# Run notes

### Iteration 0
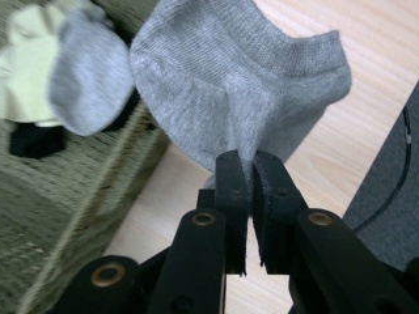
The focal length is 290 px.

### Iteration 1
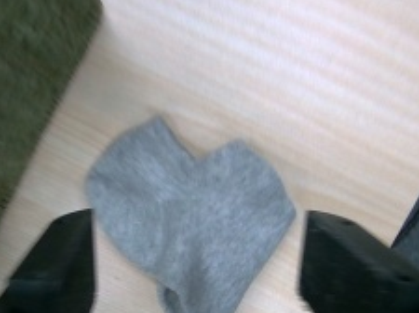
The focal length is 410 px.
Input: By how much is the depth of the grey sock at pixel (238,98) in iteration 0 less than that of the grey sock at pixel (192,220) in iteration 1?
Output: 0.084 metres
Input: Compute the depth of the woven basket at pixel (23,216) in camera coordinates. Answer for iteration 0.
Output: 0.296 metres
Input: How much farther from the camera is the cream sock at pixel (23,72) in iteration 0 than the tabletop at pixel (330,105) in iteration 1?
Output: 0.061 metres
